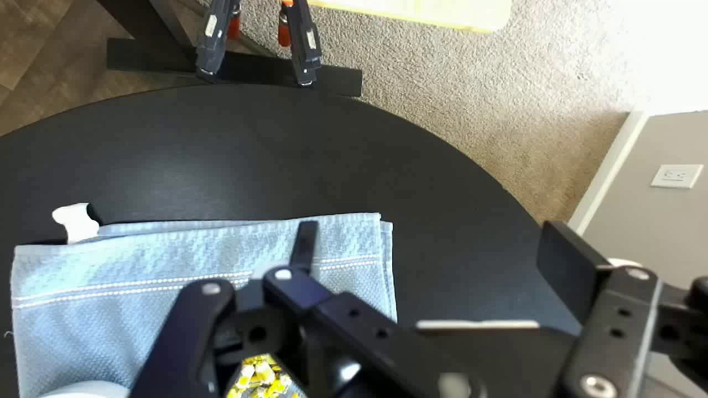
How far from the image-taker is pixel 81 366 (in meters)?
0.445

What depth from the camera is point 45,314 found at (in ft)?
1.421

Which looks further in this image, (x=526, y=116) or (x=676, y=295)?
(x=526, y=116)

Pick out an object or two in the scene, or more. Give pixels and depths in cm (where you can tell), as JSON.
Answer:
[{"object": "candies", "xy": [260, 376], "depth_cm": 46.9}, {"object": "bowl", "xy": [86, 389]}]

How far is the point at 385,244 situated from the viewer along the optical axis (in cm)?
52.0

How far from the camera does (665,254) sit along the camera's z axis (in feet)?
3.914

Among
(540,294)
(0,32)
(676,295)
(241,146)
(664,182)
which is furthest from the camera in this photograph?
(664,182)

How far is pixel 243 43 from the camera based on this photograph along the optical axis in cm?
125.4

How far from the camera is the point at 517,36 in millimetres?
1466

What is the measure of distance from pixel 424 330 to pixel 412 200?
431 millimetres

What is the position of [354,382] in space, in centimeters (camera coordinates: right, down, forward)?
(0.0, 3.7, 8.2)

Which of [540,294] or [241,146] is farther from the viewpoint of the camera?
[540,294]

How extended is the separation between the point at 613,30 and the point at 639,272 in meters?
1.825

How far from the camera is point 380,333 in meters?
0.086

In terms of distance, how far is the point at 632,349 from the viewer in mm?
80

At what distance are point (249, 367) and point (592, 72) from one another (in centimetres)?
164.6

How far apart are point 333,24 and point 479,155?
0.684 meters

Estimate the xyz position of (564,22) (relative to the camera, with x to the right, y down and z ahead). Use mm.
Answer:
(769, -656, 1503)
